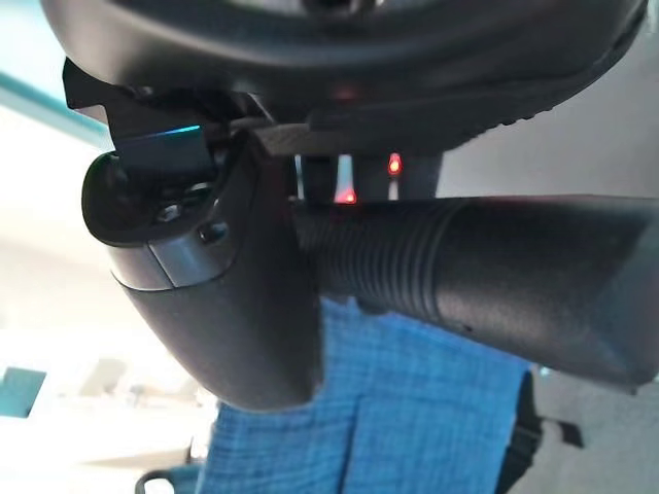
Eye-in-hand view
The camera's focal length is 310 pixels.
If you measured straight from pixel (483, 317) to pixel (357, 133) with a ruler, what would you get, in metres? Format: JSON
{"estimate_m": 0.045}
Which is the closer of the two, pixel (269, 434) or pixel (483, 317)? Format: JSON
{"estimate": "pixel (483, 317)"}
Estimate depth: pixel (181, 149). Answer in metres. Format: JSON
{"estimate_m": 0.054}
